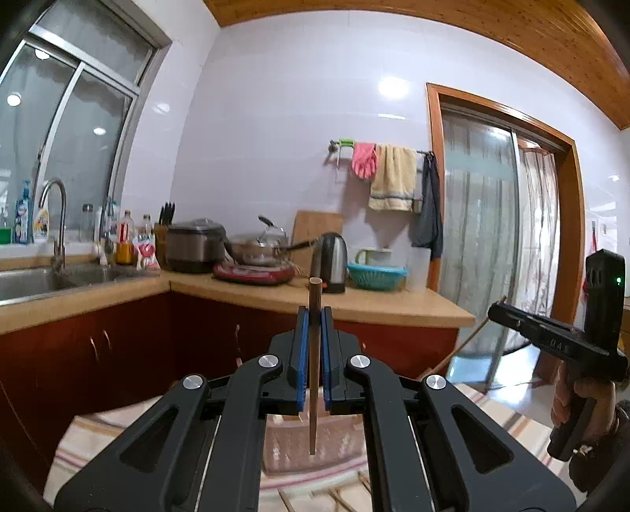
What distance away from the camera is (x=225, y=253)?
1.106m

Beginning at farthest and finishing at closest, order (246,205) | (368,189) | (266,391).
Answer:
1. (246,205)
2. (368,189)
3. (266,391)

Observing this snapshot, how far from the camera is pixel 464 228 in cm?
141.1

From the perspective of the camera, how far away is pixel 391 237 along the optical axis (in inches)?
49.73

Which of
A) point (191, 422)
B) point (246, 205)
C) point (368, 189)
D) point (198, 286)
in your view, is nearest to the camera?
point (191, 422)

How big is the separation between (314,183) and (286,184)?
0.520 ft

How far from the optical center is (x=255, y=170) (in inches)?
53.53

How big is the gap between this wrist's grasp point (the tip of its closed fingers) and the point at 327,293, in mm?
786

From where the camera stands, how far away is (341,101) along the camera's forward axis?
127.2 cm

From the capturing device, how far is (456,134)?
4.527ft

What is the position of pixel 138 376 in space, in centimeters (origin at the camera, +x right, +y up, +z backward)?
(-63.2, -43.6, -61.1)

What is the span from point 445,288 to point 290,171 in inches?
48.29

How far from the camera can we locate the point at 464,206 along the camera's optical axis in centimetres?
140.6

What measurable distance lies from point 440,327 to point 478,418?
0.760 metres

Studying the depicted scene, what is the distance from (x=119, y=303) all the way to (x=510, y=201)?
2261 millimetres

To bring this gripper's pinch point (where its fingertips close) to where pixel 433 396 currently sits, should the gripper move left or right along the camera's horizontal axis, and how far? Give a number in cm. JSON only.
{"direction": "right", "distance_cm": 3.5}

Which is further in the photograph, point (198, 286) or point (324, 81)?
point (324, 81)

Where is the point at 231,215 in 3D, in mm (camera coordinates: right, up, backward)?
(-506, 233, -1387)

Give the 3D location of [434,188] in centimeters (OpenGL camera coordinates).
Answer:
(62.1, 34.6, -113.3)

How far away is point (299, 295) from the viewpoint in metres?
0.842

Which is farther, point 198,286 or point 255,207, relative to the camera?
point 255,207

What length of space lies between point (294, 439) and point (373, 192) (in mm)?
1145

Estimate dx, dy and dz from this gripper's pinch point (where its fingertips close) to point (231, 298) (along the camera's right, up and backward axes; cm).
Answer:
(-28.9, -11.5, -65.7)

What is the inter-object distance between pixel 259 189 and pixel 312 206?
336mm

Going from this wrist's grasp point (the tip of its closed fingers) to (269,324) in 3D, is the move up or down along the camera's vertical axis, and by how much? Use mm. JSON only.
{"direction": "down", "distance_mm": 199}

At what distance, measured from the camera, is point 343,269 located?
932mm
